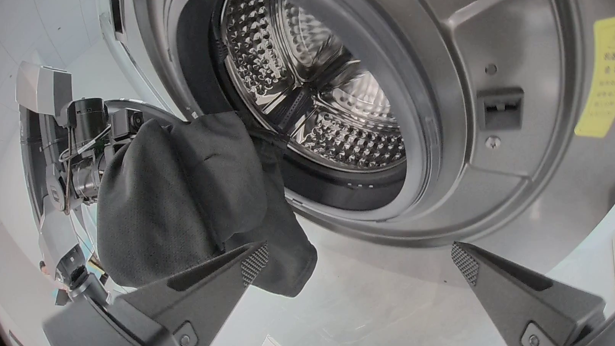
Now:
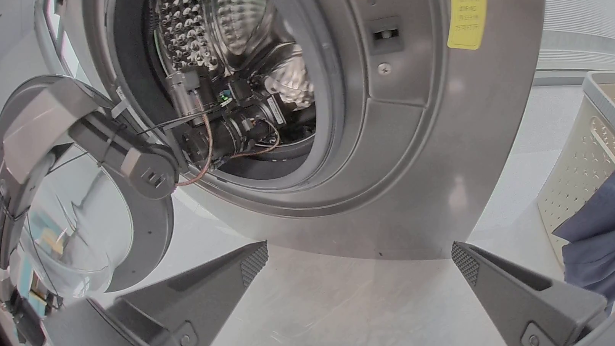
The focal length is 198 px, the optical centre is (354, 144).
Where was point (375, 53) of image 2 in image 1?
[486, 127]
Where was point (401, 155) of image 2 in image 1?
[490, 216]
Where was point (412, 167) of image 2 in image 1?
[500, 227]
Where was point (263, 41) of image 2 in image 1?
[334, 55]
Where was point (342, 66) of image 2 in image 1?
[443, 135]
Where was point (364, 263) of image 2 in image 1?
[426, 284]
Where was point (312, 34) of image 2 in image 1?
[410, 102]
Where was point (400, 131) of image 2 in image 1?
[495, 198]
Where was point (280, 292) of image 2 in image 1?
[339, 298]
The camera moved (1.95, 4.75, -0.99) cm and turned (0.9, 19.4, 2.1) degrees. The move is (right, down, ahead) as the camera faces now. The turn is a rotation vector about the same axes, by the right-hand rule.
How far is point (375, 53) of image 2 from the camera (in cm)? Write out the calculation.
Match in image 1: (486, 127)
Lens distortion: too large to triangulate
Depth by eye ~ 11.7 cm
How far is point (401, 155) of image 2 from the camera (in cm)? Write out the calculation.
Match in image 1: (490, 216)
Lens distortion: too large to triangulate
Depth by eye ~ 17.2 cm
